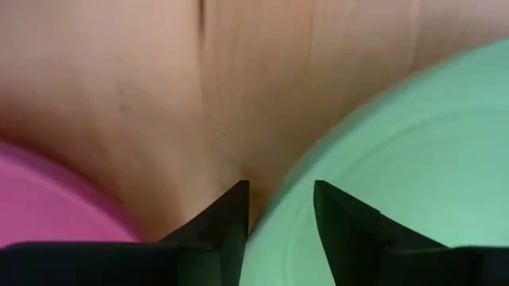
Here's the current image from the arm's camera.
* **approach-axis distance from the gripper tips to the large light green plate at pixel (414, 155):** 0.012 meters
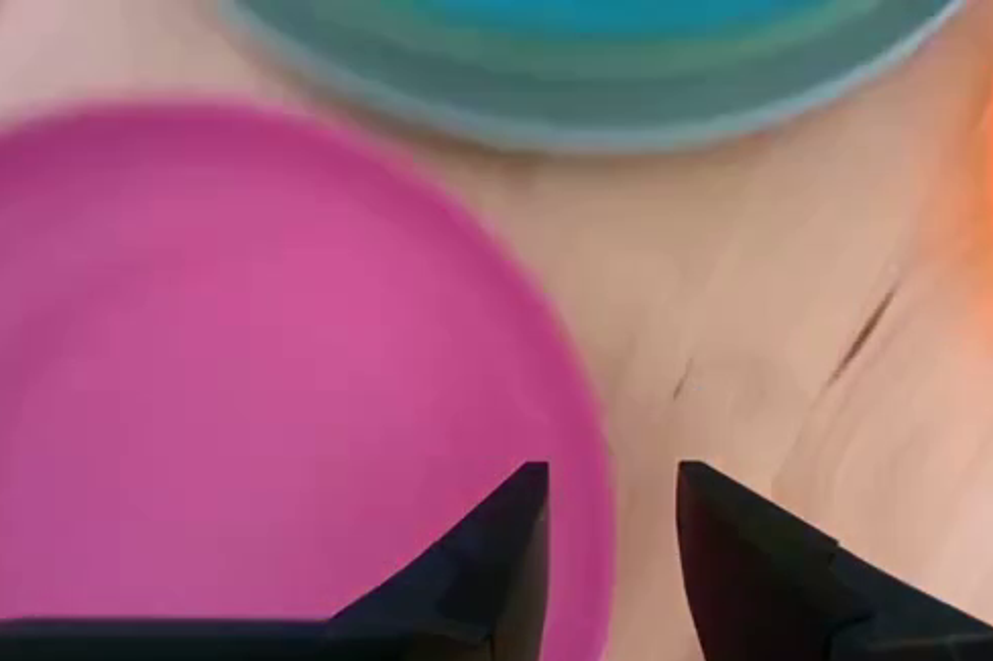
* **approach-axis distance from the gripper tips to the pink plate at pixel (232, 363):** 0.057 meters
